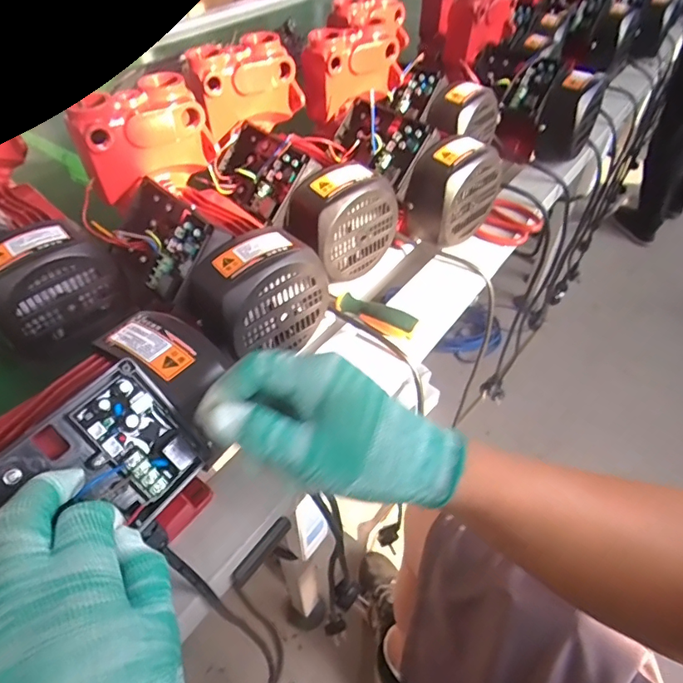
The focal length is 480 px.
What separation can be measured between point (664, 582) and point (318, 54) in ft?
1.89

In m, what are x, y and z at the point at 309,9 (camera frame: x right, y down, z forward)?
(-0.079, -0.823, 1.196)

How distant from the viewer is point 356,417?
265mm

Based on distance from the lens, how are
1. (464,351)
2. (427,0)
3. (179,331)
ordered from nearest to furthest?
(179,331) < (427,0) < (464,351)

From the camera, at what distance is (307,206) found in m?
0.49

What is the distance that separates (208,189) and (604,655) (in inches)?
22.76

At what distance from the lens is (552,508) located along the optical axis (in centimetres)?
28.5

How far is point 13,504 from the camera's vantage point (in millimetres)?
233

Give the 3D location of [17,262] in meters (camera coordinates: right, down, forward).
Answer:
(-0.274, -0.067, 0.407)

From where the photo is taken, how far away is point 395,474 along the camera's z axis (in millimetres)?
266

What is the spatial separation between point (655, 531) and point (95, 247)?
0.49m

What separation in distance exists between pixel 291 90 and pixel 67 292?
0.34 m

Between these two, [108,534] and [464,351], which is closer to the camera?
[108,534]

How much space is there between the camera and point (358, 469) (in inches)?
10.37

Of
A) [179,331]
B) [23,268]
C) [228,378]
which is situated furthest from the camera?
[23,268]

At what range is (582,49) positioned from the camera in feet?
3.44

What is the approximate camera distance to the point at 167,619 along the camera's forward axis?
0.800ft

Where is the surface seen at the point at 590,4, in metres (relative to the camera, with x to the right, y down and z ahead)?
(0.514, -0.696, 0.996)

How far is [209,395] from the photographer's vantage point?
291 millimetres

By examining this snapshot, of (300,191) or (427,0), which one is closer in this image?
(300,191)

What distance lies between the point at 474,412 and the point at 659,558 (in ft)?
3.39

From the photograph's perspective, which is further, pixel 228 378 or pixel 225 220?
pixel 225 220

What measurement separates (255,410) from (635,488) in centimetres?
24.9
